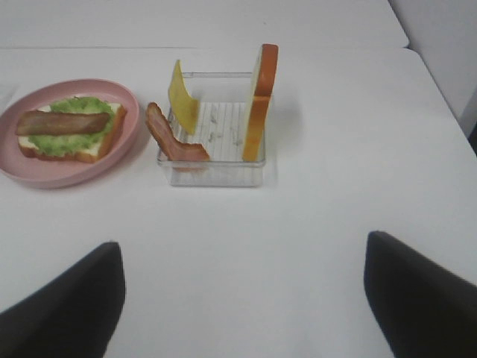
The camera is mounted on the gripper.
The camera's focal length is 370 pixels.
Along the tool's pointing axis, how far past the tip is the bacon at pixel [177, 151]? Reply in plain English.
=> Along the gripper's pointing direction, the bacon at pixel [177, 151] lies ahead of the fingertips by 34.2 centimeters.
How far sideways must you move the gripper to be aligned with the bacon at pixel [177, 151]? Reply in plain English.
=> The lateral move that lines the hand up with the bacon at pixel [177, 151] is 6.9 centimeters to the left.
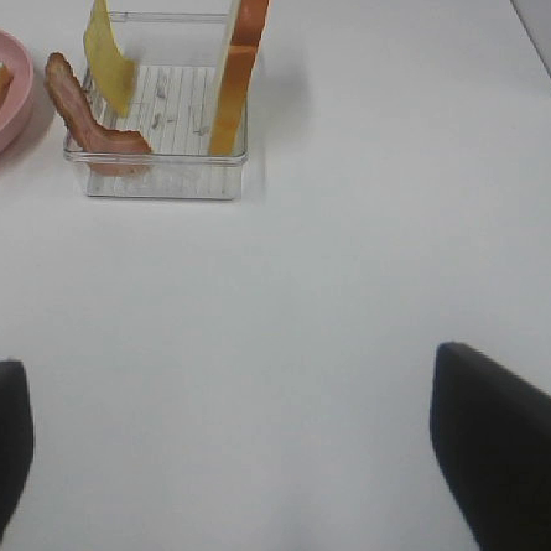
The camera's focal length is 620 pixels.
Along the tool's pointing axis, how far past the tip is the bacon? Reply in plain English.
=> Along the gripper's pointing direction, the bacon lies ahead of the fingertips by 35.5 centimeters.
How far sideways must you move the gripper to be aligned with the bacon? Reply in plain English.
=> The lateral move that lines the hand up with the bacon is 8.3 centimeters to the left.
